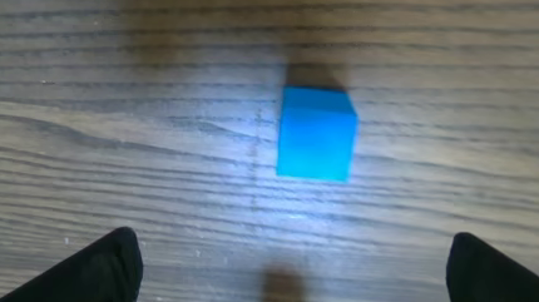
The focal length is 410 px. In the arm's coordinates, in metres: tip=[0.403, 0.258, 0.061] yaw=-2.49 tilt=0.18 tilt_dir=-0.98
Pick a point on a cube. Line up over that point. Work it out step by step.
Cube: at (313, 132)
Going straight down, the gripper lands at: (292, 172)
Error right in the picture ≈ 0.007 m
Error up in the picture ≈ 0.015 m
Picture right, in the arm's axes = (cos(yaw), sin(yaw)) = (cos(-2.49), sin(-2.49)) = (-0.795, -0.606)
Picture up, in the arm's axes = (-sin(yaw), cos(yaw)) = (0.606, -0.795)
Move = error right × picture right + error up × picture up = 0.007 × (-0.795, -0.606) + 0.015 × (0.606, -0.795) = (0.004, -0.016) m
New position = tip + move = (0.403, 0.258) + (0.004, -0.016) = (0.407, 0.242) m
Length of the move = √(0.004² + (-0.016)²) = 0.016 m
Lined up to begin with (within 0.02 m)? 0.016 < 0.02, so yes
